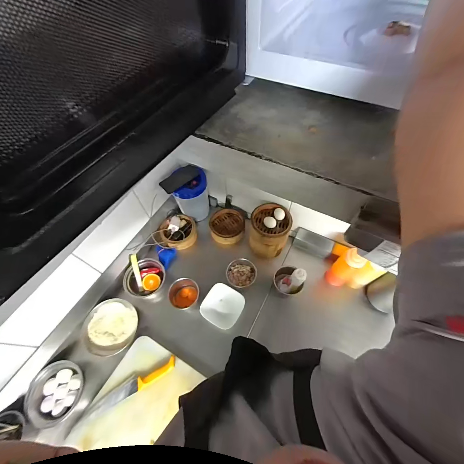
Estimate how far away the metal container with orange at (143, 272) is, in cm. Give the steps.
Opposite edges: (149, 258), (139, 297)
True span ~ 17.4 cm
Span in the image = sqrt((149 - 139)**2 + (297 - 258)**2) = 40 px
Focal length ~ 230 px
Distance from the camera = focal length * true span / span in the image = 230 * 17.4 / 40 = 100.0 cm
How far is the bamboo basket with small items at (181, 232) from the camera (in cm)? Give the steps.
Opposite edges: (158, 231), (197, 231)
True span ~ 17.9 cm
Span in the image = 197 - 158 = 39 px
Distance from the camera = focal length * true span / span in the image = 230 * 17.9 / 39 = 105.6 cm
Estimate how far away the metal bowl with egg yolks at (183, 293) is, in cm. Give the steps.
Opposite edges: (183, 278), (183, 309)
True span ~ 13.0 cm
Span in the image = 309 - 278 = 31 px
Distance from the camera = focal length * true span / span in the image = 230 * 13.0 / 31 = 96.5 cm
